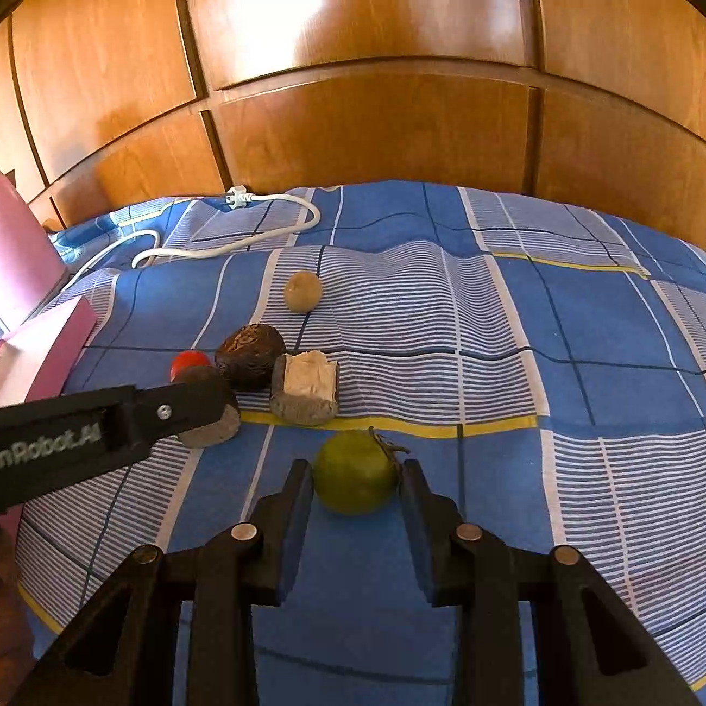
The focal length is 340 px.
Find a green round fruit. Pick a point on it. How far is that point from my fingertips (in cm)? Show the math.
Where the fingertips would meet: at (358, 471), depth ≈ 12.9 cm
Green round fruit: at (354, 471), depth ≈ 11.5 cm
Ahead = object depth - fingertip depth = 11.5 - 12.9 = -1.4 cm
Right of the fingertips ≈ -0.1 cm
Down from the fingertips ≈ -0.4 cm
Total distance = √(ahead² + right² + down²) = √((-1.4)² + (-0.1)² + (-0.4)²) = 1.5 cm
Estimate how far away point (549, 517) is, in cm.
11.3
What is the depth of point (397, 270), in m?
0.222
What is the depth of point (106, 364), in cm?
21.0
